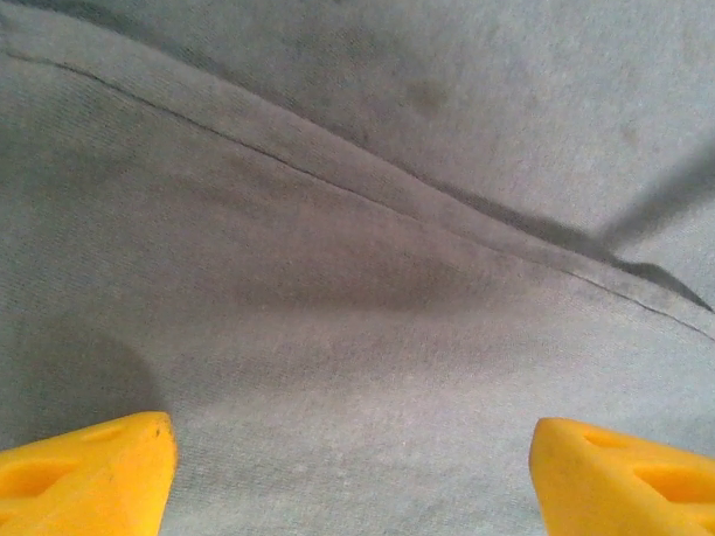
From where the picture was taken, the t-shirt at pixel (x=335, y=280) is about 4.8 inches away.
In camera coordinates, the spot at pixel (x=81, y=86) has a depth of 3.7 inches.
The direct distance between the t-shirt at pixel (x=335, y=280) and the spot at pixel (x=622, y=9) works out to 4.8 inches.
